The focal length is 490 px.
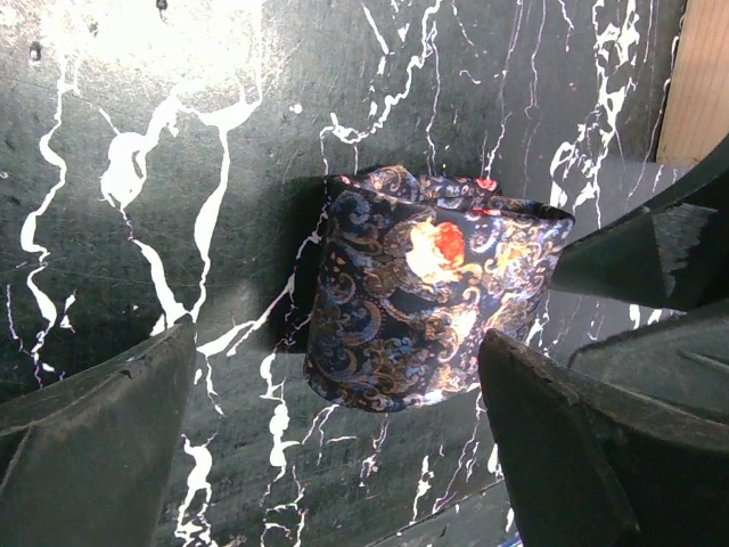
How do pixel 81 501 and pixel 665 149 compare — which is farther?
pixel 665 149

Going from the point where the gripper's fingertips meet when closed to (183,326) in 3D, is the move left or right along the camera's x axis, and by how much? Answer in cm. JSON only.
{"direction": "left", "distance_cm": 4.5}

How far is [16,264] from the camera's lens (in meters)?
0.12

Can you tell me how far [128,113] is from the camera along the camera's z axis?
13.0 cm

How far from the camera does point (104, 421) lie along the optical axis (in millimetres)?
89

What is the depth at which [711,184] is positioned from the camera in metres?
0.21

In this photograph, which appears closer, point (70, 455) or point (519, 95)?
point (70, 455)

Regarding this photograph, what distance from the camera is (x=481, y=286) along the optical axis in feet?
0.52

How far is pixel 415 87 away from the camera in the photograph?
0.19 m

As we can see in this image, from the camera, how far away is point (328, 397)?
168mm

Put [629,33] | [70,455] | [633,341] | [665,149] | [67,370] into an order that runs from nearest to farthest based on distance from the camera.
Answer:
[70,455]
[67,370]
[633,341]
[629,33]
[665,149]

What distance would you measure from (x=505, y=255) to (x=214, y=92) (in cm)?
10.2

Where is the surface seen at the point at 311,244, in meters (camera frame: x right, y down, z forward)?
(-0.019, -0.011, 0.179)

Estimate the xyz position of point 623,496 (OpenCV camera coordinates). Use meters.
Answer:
(0.039, 0.033, 0.074)

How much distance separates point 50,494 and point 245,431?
0.377 feet

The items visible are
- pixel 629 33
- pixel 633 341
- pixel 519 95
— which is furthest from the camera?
pixel 629 33

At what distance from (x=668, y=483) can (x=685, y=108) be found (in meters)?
0.32

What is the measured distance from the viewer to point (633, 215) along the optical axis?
223mm

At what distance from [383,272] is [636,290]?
14.9 cm

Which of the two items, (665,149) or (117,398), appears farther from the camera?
(665,149)

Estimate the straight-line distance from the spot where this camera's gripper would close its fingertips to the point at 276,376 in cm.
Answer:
4.9

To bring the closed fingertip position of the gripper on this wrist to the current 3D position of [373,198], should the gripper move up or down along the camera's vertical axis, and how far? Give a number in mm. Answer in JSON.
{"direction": "up", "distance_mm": 41}

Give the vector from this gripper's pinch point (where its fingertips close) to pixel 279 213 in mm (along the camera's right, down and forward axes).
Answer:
(-20, -39, 18)

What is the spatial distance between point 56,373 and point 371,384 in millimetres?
94

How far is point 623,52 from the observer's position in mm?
272

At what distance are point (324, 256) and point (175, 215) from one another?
48mm

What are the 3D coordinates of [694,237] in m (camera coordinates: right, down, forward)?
(0.144, -0.016, 0.220)
